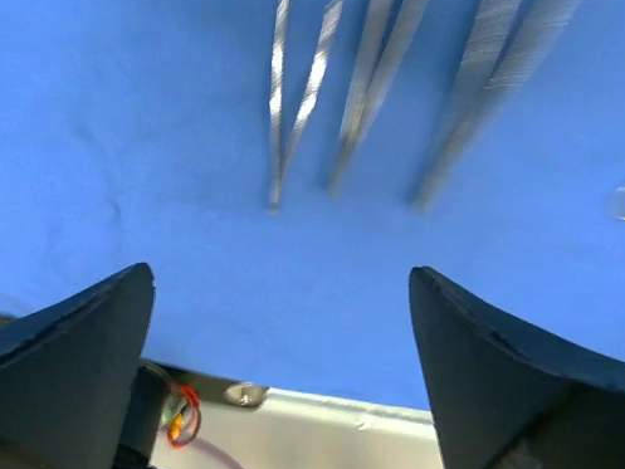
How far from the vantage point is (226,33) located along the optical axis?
16.9cm

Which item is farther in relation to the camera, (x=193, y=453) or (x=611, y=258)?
(x=193, y=453)

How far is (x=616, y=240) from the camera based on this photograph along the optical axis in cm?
23.7

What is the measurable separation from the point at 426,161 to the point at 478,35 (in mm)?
55

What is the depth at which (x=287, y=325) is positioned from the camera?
0.977ft

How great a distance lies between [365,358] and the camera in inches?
12.72

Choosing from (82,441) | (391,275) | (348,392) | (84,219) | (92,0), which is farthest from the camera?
(348,392)

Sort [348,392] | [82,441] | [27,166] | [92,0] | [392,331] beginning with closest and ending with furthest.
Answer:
1. [82,441]
2. [92,0]
3. [27,166]
4. [392,331]
5. [348,392]

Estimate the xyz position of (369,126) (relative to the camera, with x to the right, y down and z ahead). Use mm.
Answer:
(22, -43, 195)

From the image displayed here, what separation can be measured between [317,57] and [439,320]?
103 millimetres

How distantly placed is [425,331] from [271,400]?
27.2cm

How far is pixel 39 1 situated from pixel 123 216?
4.06 inches

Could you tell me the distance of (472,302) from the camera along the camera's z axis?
11.2 cm

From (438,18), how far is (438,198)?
0.269 feet

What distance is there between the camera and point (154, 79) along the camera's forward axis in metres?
0.183

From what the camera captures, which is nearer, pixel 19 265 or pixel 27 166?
pixel 27 166

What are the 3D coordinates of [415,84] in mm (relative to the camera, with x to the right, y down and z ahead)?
(38, -55, 181)

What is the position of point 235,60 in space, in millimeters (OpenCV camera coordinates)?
(-28, -63, 177)

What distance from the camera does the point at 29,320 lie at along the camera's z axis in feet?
0.320

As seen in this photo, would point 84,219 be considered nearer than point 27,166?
No

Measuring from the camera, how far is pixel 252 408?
0.385 m

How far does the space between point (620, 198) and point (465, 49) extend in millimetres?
106

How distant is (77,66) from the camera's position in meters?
0.180
